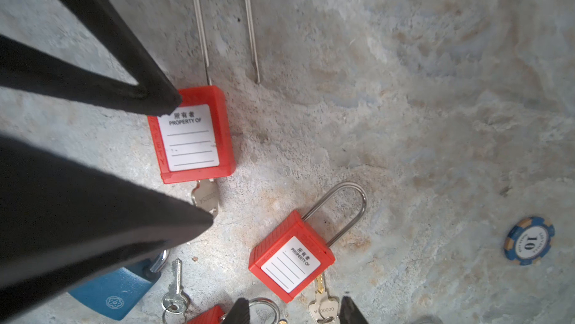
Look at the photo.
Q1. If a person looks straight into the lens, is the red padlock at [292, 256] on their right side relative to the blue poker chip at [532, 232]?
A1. yes

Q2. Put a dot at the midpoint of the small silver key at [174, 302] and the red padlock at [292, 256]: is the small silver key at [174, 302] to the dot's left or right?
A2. left

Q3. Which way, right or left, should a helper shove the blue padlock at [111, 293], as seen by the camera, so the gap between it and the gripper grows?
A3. left

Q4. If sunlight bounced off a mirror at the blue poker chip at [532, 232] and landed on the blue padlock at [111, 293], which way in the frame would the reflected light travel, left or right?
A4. left

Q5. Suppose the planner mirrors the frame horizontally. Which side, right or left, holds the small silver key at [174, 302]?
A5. right

